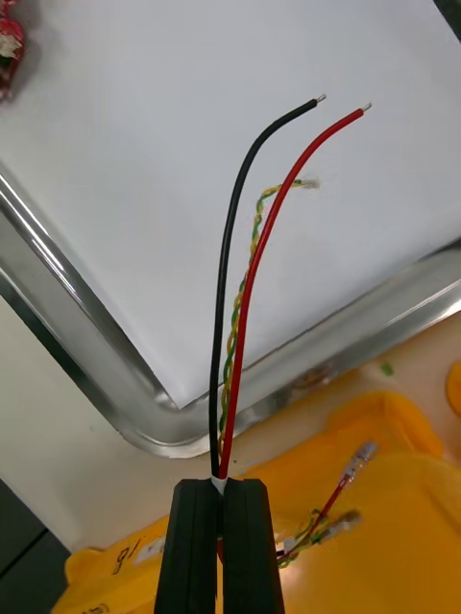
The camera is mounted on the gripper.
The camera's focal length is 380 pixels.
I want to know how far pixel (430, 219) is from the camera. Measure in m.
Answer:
~0.177 metres
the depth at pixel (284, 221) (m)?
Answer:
~0.191 metres
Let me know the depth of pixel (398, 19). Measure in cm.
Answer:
~15.8 centimetres
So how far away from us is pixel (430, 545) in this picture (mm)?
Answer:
~231 millimetres
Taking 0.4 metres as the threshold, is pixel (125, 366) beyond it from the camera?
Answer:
No
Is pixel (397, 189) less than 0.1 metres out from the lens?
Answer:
No
